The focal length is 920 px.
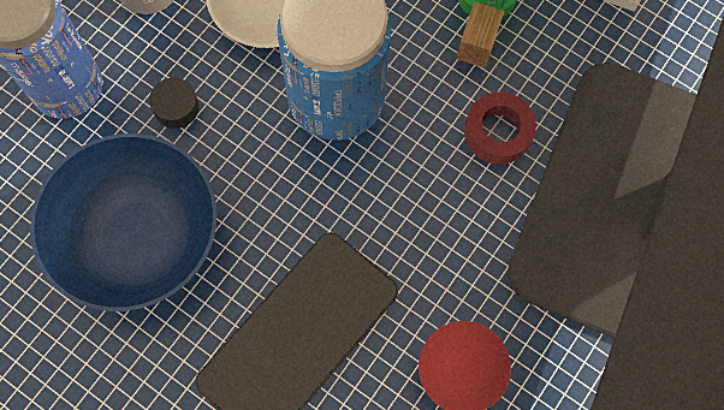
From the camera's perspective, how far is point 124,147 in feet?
2.328

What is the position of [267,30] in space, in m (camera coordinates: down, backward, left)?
(-0.148, -0.778, 0.080)

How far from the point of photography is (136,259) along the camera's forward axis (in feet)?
2.358

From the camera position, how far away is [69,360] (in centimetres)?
69.9

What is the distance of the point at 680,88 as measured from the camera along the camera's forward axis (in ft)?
2.535

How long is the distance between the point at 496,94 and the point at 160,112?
273 millimetres

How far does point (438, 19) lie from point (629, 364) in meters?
0.357

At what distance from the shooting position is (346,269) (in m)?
0.714

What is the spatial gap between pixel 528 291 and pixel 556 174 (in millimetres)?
99

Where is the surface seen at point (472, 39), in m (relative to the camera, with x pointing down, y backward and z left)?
(-0.136, -0.746, -0.090)

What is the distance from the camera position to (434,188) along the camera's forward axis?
0.743 m

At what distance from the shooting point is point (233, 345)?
0.696 metres

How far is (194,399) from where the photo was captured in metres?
0.692

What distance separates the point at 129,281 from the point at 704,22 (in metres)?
0.531

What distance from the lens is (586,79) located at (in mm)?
763

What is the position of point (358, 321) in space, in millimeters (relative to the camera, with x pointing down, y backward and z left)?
(89, -702, 2)
